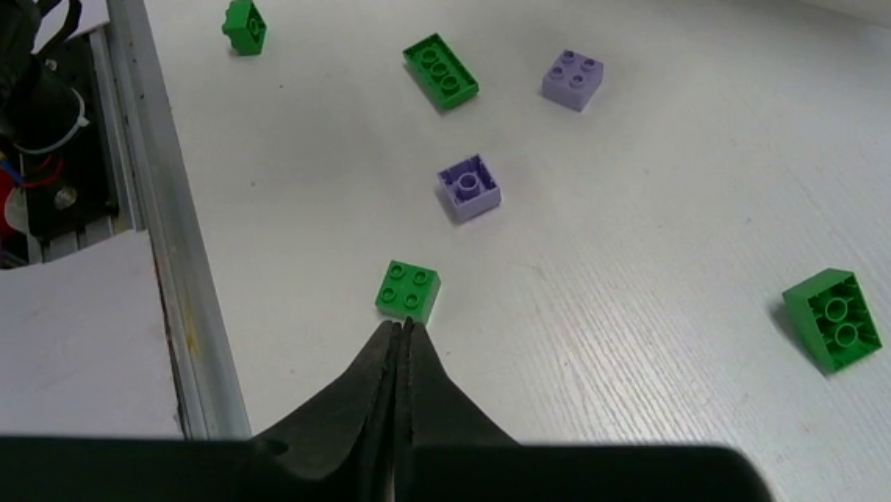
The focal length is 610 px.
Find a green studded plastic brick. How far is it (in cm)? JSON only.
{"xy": [829, 313], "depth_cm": 33.5}
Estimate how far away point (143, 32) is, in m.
0.56
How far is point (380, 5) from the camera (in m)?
0.52
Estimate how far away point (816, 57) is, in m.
0.42
